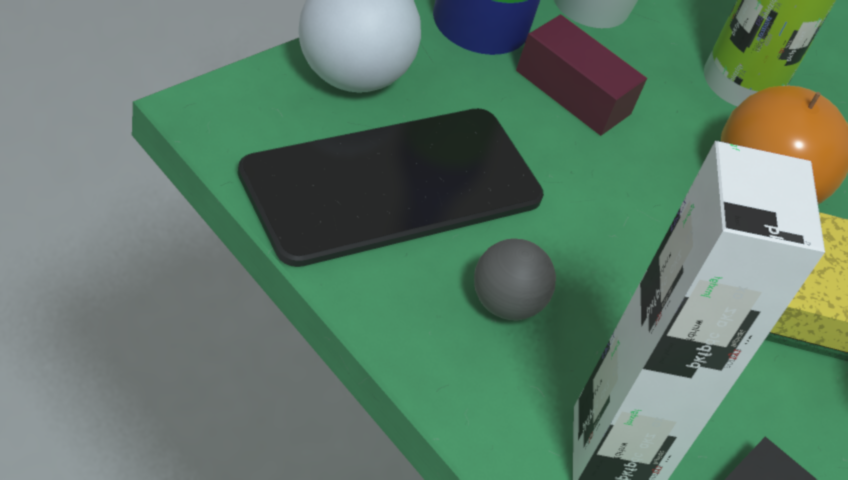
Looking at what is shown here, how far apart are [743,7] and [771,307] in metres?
0.317

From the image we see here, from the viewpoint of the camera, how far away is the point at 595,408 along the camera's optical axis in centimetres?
55.8

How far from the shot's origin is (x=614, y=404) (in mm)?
528

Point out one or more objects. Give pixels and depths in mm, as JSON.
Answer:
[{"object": "phone", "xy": [387, 185], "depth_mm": 656}, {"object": "box", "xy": [698, 313], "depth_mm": 468}]

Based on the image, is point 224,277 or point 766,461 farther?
point 224,277

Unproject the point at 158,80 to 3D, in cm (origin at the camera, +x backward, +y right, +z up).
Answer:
(-174.1, -36.5, 21.9)

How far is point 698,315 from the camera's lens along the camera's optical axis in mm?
469

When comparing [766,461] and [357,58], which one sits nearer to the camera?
[766,461]

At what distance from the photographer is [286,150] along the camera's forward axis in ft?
2.158

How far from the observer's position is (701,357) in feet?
1.602

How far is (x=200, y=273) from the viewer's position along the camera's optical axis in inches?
60.86

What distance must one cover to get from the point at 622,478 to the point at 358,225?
0.595 ft

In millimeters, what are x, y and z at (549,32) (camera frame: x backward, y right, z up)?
(-726, 72, 119)

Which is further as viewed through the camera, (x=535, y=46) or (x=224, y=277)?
(x=224, y=277)

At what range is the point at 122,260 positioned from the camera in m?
1.535

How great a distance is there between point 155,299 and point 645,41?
87.5 cm

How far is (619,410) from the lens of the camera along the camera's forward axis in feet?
1.707

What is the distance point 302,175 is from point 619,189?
17.8 centimetres
